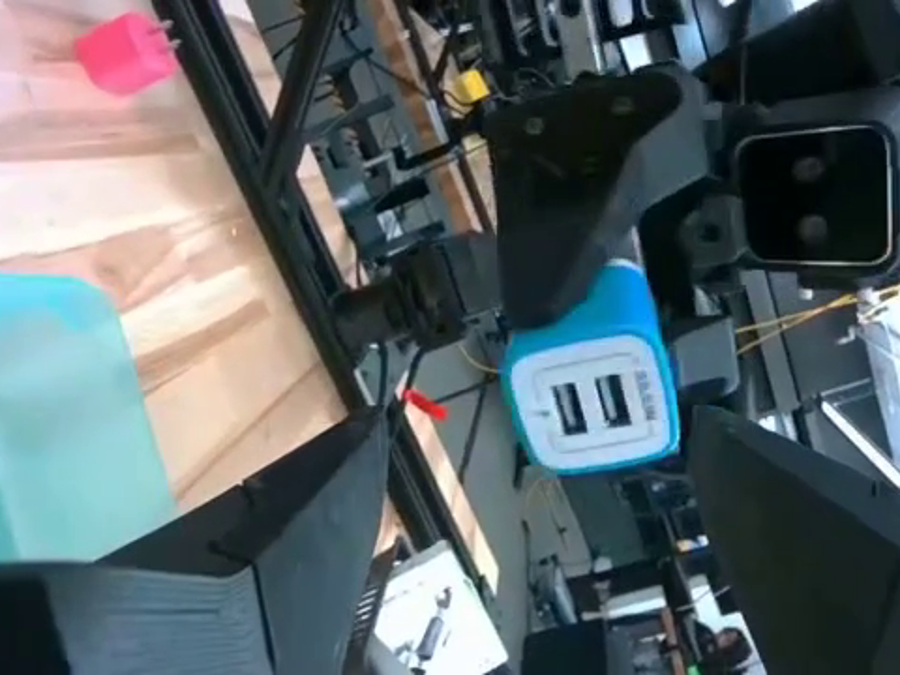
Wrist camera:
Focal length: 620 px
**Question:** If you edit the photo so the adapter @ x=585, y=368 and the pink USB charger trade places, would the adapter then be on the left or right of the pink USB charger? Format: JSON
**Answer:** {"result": "left"}

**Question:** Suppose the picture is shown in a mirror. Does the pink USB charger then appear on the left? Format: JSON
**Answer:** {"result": "no"}

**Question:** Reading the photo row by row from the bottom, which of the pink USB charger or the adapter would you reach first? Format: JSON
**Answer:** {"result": "the adapter"}

